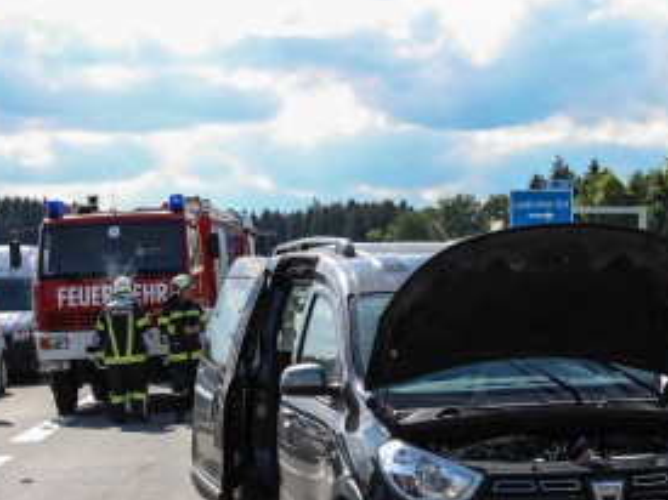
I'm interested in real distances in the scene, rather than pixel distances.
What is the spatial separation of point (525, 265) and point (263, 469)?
221 centimetres

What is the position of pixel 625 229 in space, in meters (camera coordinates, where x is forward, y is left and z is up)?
(6.54, -1.28, 0.09)

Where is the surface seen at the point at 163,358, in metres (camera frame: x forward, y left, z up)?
(20.59, 2.30, -1.47)

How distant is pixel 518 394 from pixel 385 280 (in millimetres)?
995

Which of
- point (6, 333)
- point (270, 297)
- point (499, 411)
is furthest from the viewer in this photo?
point (6, 333)

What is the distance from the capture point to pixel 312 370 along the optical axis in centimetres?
672

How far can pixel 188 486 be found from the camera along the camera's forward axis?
41.1 feet

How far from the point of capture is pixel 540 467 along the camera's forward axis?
5.88 meters

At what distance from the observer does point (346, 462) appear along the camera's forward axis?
251 inches

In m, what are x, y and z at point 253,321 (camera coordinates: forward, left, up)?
(8.55, 0.45, -0.41)

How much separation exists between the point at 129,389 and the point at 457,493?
1317 cm

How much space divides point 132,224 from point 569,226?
50.7ft

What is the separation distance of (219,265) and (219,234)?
62 centimetres

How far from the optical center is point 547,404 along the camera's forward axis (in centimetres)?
643

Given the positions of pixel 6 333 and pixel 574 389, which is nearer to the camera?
pixel 574 389

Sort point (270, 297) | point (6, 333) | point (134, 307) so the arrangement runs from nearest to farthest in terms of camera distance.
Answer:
1. point (270, 297)
2. point (134, 307)
3. point (6, 333)

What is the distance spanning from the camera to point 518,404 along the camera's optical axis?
6.43 meters

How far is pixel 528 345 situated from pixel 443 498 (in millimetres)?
1319

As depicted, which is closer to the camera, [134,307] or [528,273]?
[528,273]

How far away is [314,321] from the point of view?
7.67 metres

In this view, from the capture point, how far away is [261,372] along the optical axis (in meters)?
8.43

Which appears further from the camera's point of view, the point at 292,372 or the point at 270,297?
the point at 270,297

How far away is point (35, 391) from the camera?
26112mm
